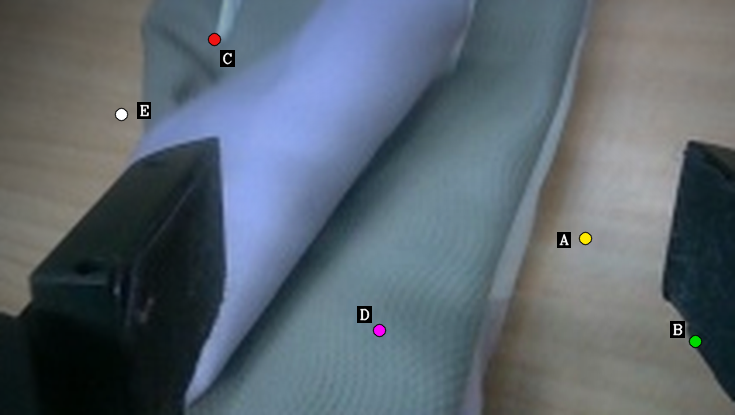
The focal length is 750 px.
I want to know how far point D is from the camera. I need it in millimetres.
137
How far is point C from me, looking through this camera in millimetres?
179
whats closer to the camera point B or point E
point B
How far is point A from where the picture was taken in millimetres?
161
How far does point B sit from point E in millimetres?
169
